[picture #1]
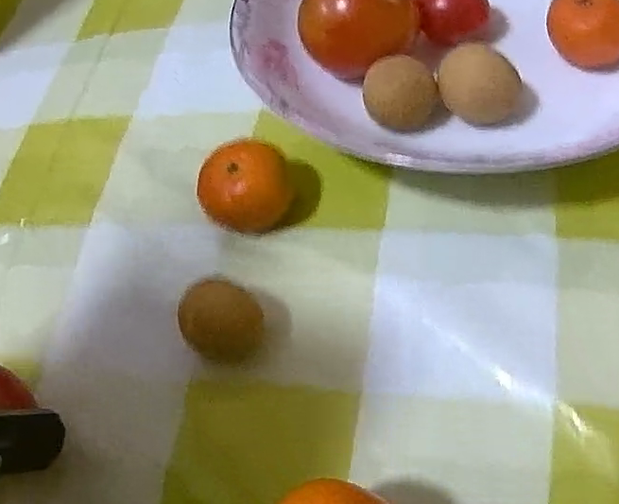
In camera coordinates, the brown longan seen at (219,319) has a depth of 20.9 cm.
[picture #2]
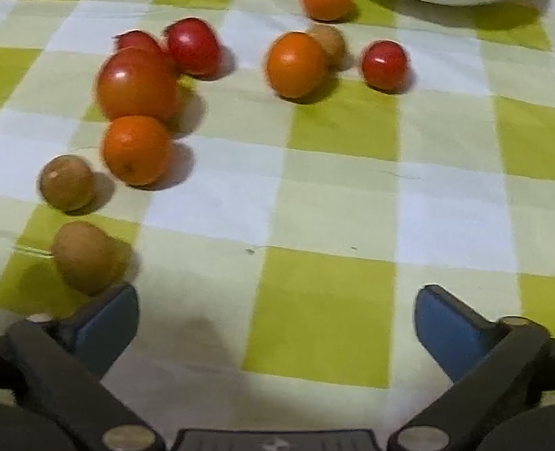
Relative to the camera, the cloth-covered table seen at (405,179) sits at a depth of 23.8 cm.
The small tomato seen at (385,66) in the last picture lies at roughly 25.9 cm from the camera.
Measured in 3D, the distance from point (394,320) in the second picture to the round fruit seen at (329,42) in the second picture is 15.7 cm.
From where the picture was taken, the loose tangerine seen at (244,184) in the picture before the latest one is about 23.2 cm away.
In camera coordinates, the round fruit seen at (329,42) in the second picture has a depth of 26.6 cm.
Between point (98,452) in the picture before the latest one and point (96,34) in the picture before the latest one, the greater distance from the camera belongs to point (96,34) in the picture before the latest one.
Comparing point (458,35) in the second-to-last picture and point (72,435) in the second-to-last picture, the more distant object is point (458,35) in the second-to-last picture.
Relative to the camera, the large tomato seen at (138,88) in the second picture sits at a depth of 22.4 cm.
